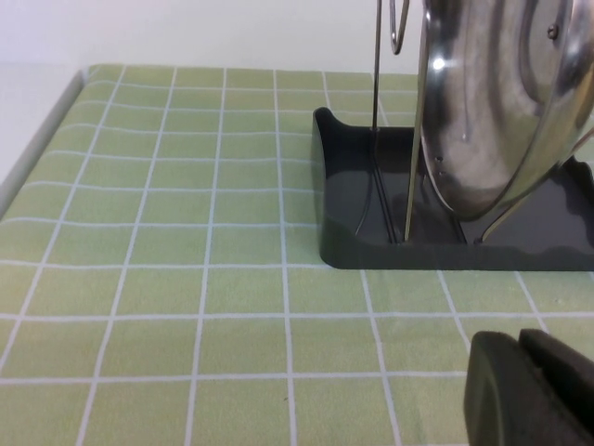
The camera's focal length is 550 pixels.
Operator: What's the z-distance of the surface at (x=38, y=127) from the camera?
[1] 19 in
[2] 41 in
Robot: 1
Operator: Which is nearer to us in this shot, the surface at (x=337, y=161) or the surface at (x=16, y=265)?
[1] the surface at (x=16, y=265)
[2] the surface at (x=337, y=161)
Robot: 1
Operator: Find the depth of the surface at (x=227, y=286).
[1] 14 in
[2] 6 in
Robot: 1
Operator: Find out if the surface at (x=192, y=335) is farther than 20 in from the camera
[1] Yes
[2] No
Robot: 2
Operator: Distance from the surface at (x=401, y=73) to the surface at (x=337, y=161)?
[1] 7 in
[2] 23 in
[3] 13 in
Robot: 1
